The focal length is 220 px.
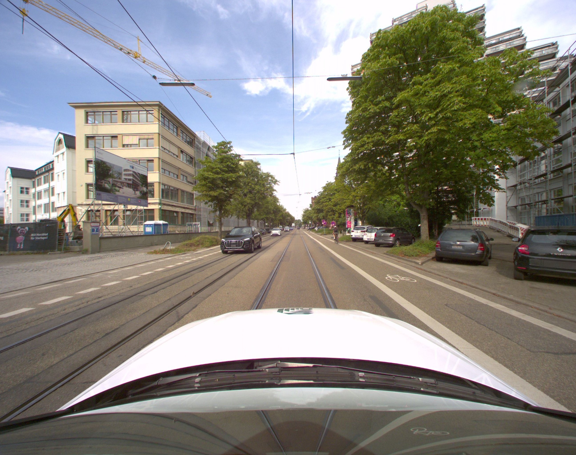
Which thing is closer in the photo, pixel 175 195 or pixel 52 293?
pixel 52 293

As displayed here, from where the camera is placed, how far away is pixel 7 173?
220ft

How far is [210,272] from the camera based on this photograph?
294 inches

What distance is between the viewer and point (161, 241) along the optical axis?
20.2m

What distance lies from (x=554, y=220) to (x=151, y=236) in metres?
29.7

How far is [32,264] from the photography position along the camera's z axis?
976cm

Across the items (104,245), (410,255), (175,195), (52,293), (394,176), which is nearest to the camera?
(52,293)

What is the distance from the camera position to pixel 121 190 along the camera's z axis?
16.4 meters

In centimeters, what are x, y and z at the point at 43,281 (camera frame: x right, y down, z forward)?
(-803, 175, 696)

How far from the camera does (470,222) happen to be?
28108mm

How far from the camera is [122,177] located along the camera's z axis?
646 inches

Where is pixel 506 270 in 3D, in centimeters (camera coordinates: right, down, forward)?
(733, 151, 737)

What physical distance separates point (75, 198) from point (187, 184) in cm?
2189

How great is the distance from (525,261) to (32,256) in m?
22.4

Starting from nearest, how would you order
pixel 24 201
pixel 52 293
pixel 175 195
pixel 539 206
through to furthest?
pixel 52 293, pixel 539 206, pixel 175 195, pixel 24 201

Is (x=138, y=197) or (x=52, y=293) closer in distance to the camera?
(x=52, y=293)

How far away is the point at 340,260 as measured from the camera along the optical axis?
9.79 m

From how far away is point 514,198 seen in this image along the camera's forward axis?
2195 centimetres

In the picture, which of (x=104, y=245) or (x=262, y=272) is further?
(x=104, y=245)

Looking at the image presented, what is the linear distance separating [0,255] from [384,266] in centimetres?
2229

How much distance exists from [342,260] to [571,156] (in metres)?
19.0

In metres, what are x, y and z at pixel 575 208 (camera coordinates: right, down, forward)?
(19.80, -1.20, 15.03)

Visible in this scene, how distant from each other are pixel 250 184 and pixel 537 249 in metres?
32.8
